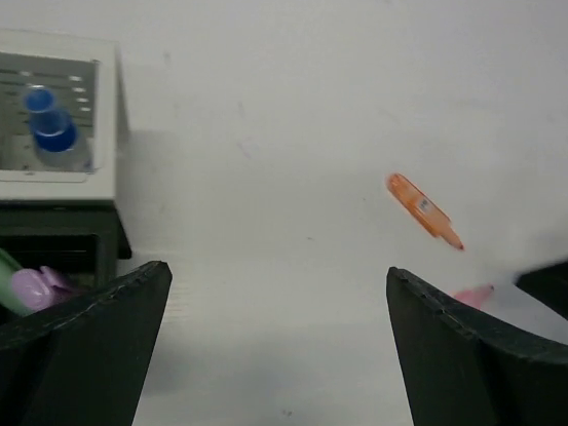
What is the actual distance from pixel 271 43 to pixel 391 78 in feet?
0.496

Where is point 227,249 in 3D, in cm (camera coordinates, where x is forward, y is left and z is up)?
(37.3, 5.2, -3.4)

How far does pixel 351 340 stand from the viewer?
382 mm

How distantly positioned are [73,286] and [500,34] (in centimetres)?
62.8

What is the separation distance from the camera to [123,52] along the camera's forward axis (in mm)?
401

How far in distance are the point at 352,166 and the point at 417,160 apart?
0.085m

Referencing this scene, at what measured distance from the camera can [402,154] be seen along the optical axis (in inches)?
18.21

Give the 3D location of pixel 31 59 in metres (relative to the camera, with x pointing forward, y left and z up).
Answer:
(0.245, 0.151, 0.092)

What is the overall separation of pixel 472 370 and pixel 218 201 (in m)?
0.327

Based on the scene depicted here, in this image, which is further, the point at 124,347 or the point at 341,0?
the point at 341,0

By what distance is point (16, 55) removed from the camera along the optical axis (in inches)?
9.50

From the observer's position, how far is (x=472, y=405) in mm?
76

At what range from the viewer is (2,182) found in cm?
21.7

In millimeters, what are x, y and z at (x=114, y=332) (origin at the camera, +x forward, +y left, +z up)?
(106, 45, -32)

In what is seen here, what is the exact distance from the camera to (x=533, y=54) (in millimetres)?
584

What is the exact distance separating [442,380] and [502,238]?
43.9cm

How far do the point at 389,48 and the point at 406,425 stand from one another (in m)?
0.429

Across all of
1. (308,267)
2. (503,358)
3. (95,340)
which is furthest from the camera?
(308,267)

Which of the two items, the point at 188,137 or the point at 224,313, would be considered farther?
the point at 188,137

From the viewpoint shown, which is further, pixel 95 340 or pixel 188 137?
pixel 188 137

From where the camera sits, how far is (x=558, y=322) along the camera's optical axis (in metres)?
0.459

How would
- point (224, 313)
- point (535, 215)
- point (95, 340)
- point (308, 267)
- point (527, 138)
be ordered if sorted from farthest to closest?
point (527, 138)
point (535, 215)
point (308, 267)
point (224, 313)
point (95, 340)

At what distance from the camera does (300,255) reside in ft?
1.288
